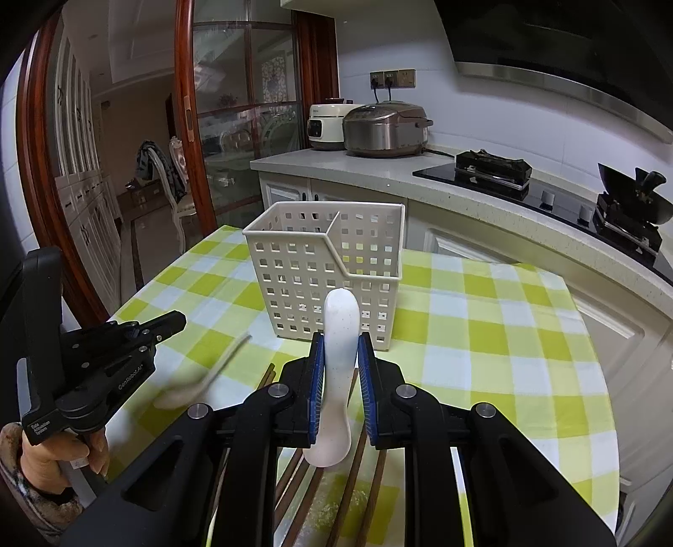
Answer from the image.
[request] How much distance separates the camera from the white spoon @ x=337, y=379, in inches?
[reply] 4.8
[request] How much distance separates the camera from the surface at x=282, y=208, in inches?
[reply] 11.5
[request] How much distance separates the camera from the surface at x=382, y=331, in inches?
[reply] 10.7
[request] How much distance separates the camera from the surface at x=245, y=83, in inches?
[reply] 38.0
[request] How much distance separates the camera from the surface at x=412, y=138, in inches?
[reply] 32.7
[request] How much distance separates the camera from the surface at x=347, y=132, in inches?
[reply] 33.8
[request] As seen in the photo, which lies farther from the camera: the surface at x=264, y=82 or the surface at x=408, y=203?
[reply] surface at x=264, y=82
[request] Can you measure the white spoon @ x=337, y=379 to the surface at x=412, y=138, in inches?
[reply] 37.3
